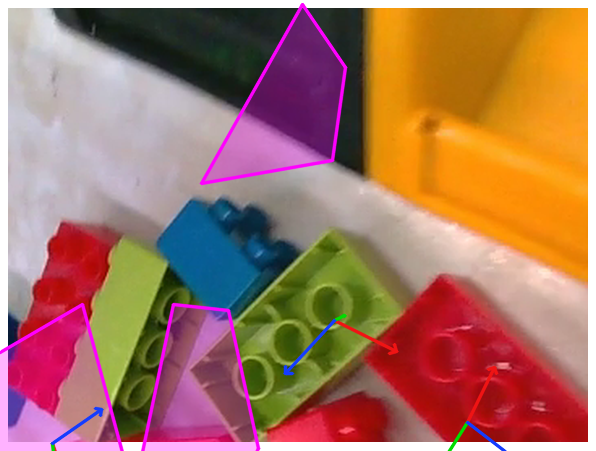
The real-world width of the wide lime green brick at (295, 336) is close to 3.3 centimetres.
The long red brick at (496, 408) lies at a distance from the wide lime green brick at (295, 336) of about 6.1 centimetres.
